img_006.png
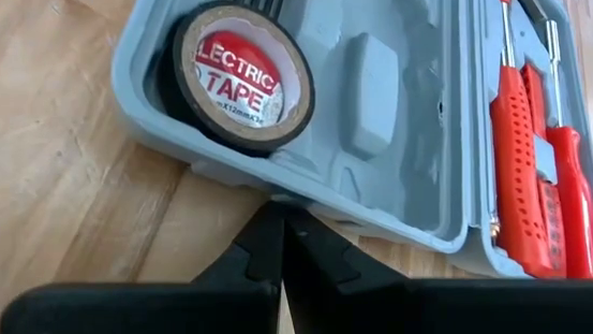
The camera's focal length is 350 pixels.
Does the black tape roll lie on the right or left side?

Left

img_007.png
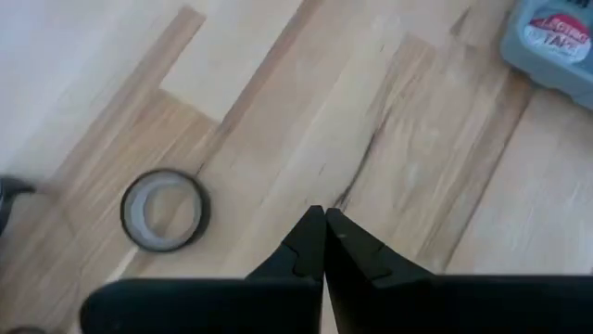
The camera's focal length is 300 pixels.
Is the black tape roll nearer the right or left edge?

Left

